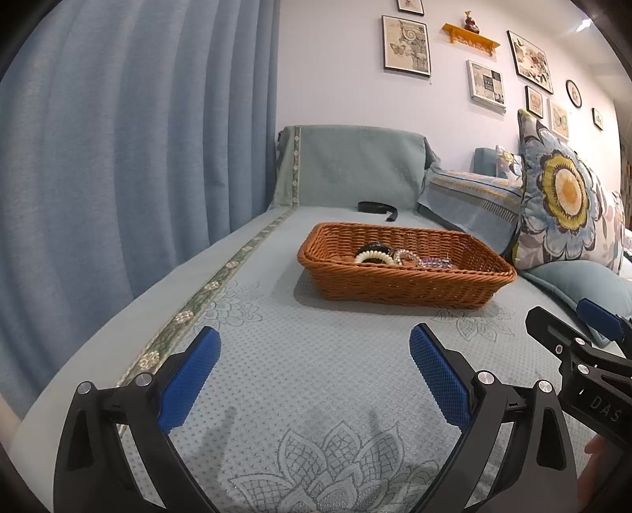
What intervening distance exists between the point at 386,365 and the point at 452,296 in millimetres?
138

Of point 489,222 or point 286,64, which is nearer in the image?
point 489,222

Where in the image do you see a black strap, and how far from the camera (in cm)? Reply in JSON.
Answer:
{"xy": [377, 207], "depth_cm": 105.8}

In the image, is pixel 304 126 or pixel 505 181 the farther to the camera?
pixel 304 126

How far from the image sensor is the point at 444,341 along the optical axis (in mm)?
220

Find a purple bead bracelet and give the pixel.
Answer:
[437, 263]

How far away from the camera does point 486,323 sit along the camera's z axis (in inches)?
9.54

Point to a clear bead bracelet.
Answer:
[407,255]

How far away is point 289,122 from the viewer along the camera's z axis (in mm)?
1251

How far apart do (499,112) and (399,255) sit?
168.4 centimetres

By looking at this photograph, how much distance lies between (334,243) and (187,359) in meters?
0.365

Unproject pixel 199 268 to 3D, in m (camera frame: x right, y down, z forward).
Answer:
(-0.219, 0.014, 0.425)

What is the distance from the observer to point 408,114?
1168 millimetres

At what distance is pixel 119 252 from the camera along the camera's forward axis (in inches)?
13.88

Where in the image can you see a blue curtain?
(118, 137)

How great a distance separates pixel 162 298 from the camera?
316 mm

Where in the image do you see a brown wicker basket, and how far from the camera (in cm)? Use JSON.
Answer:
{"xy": [399, 291], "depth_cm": 27.7}

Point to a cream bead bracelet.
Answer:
(373,255)

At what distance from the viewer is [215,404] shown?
0.154 metres

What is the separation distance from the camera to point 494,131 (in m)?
1.109

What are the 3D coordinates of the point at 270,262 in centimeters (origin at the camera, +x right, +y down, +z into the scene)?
(-7.9, 0.2, 42.7)

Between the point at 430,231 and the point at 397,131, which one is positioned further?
the point at 397,131

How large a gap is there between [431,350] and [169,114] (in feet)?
2.306
